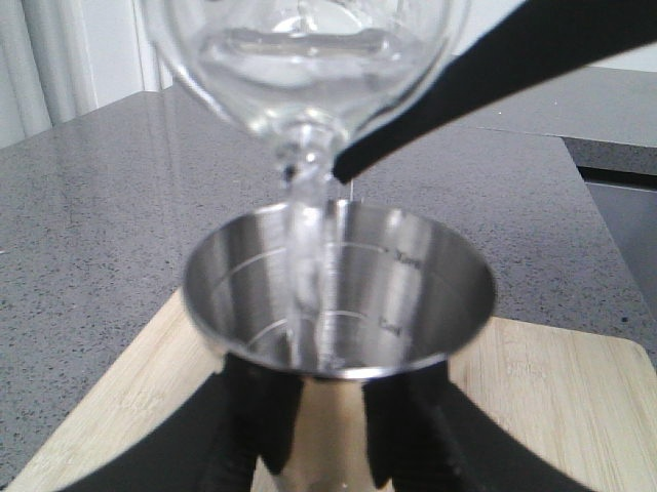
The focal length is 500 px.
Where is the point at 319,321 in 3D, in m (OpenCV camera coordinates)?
(-0.002, 0.021, 0.110)

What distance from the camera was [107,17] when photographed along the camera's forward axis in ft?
2.328

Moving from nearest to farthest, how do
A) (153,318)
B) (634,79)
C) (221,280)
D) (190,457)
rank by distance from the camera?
(190,457)
(221,280)
(153,318)
(634,79)

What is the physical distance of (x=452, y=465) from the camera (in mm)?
70

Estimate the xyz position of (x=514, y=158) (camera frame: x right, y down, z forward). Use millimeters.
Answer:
(224, -81, 613)

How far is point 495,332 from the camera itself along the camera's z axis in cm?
29.6

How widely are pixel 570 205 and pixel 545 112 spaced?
35.7cm

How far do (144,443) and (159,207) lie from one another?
410 millimetres

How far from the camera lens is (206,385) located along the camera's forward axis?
0.088 metres

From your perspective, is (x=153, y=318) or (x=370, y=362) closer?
(x=370, y=362)

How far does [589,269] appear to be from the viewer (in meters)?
0.398

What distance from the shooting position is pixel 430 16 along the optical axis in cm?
12.3

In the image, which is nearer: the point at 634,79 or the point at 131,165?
the point at 131,165

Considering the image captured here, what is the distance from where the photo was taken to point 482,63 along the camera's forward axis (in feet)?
0.277

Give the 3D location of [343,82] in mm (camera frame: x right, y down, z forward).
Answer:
(3, -33, 117)

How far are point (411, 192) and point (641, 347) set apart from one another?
26.2 centimetres

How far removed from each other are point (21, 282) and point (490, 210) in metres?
0.390

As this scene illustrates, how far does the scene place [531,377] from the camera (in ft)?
0.870

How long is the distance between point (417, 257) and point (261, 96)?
5.5 centimetres

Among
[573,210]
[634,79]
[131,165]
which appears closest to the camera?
[573,210]

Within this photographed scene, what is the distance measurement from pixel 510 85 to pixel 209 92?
0.072 m

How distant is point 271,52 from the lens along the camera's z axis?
123 millimetres

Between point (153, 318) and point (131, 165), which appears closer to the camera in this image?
point (153, 318)
